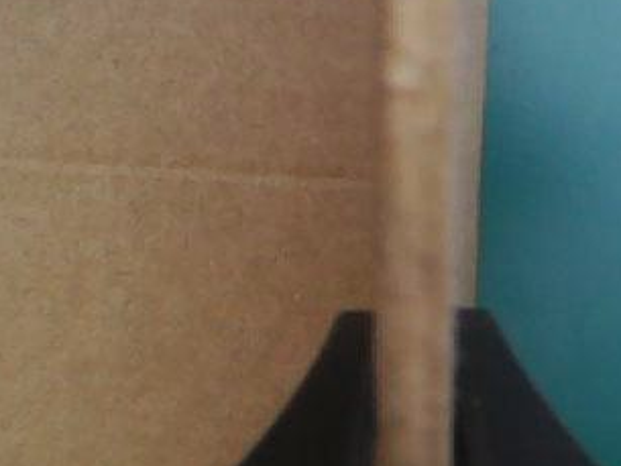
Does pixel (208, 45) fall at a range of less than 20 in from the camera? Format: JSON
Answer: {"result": true}
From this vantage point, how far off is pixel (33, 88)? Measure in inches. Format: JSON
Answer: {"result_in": 7.0}
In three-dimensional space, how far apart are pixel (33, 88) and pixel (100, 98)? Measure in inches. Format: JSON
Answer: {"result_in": 0.5}
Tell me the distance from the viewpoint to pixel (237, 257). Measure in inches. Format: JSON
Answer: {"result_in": 6.9}
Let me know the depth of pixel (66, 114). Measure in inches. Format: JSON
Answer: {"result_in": 7.0}
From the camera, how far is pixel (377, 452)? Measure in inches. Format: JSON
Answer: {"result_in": 3.6}
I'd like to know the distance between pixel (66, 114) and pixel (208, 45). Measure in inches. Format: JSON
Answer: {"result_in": 1.1}
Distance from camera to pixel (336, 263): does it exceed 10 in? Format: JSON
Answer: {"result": false}
